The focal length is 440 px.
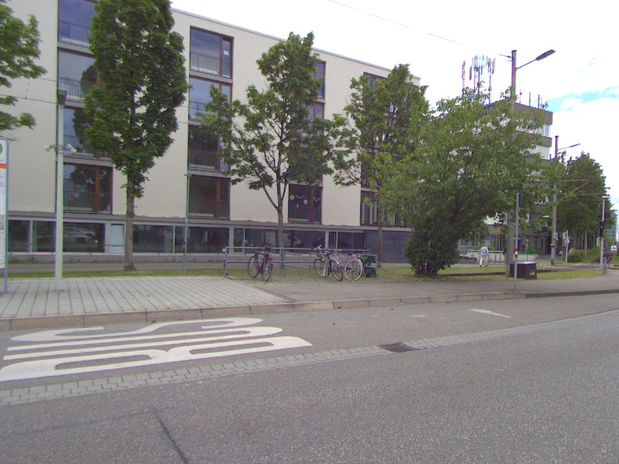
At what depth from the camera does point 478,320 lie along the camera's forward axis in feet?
29.3

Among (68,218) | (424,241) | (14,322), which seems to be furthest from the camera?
(68,218)

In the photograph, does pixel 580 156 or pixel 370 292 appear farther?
pixel 580 156

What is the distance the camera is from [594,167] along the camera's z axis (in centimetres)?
5911

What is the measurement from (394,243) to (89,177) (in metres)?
20.0

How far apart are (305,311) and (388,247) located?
22834 mm

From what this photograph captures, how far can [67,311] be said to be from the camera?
7260mm

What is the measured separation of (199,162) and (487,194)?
17013 millimetres

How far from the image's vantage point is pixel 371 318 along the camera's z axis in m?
8.46

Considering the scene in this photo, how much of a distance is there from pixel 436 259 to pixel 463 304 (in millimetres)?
5883

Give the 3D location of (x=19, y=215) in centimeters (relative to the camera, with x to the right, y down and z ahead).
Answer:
(-1323, -71, 2027)

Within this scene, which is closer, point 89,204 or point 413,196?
point 413,196

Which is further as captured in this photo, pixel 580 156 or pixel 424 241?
pixel 580 156

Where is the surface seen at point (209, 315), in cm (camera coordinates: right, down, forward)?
(-187, 150, 826)

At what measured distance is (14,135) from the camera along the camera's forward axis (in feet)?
69.1

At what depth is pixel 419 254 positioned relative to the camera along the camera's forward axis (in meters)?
16.2

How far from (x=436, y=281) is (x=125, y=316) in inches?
384

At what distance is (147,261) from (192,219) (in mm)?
4046

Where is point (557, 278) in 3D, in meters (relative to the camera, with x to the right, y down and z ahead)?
(9.85, 1.80, 17.47)

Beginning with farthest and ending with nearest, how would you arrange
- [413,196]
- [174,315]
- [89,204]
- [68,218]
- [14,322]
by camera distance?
1. [89,204]
2. [68,218]
3. [413,196]
4. [174,315]
5. [14,322]

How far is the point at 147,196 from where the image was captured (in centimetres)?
2415

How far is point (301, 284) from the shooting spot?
11.8 meters

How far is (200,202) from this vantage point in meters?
28.6
